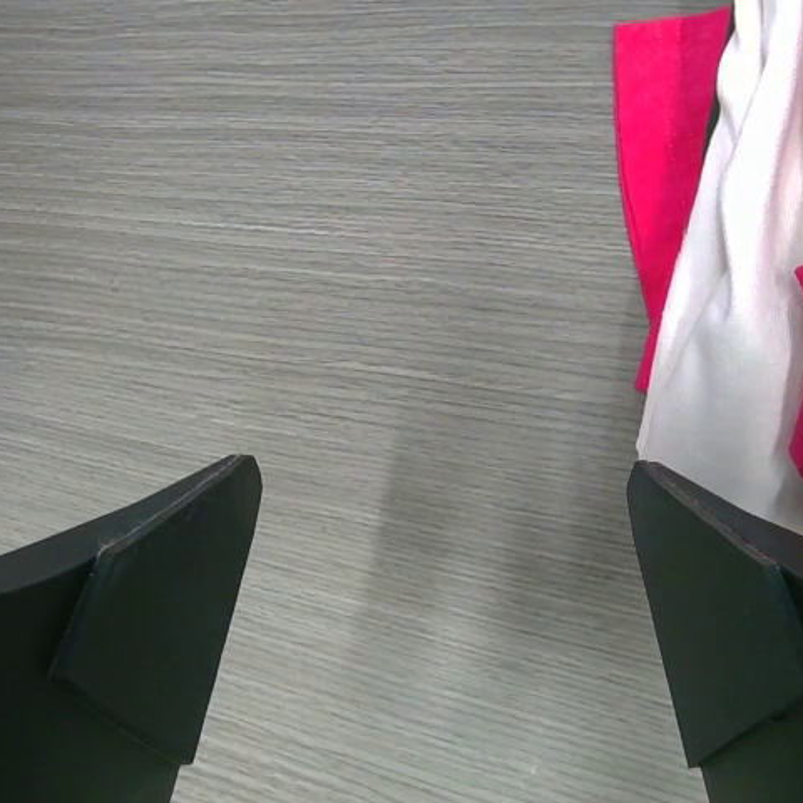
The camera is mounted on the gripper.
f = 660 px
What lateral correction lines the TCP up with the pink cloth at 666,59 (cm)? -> 8.0 cm to the right, more or less.
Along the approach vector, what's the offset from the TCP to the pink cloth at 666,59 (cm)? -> Around 16.3 cm to go.
